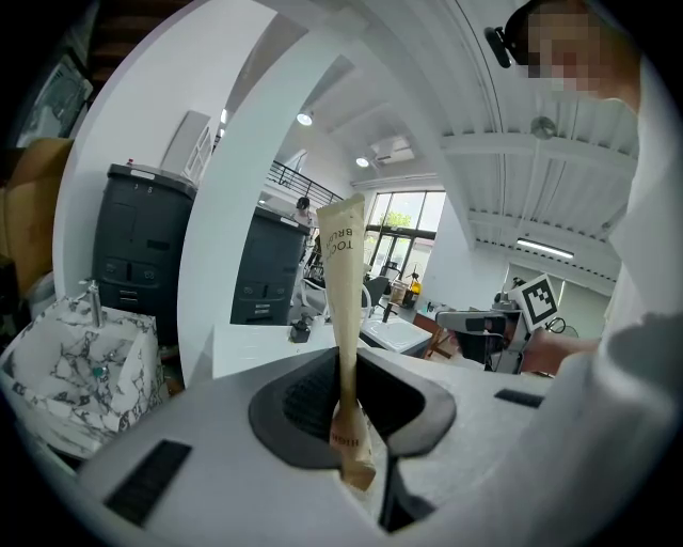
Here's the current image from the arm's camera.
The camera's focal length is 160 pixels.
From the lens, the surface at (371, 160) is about 556.5 cm away.
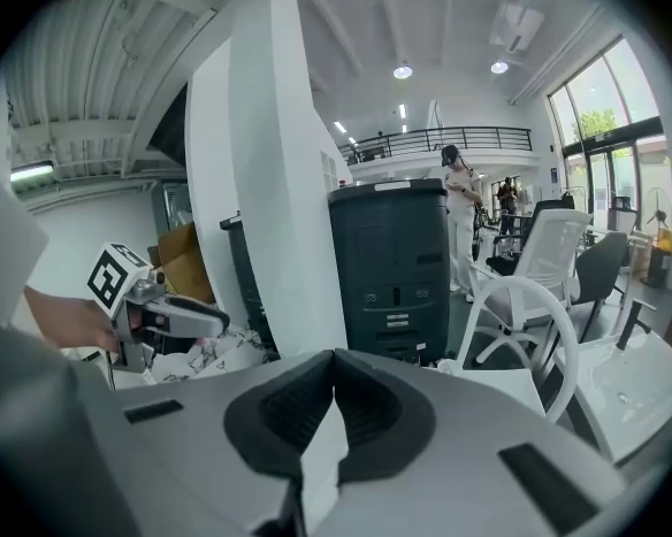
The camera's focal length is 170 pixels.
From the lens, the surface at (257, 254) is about 52.9 cm away.
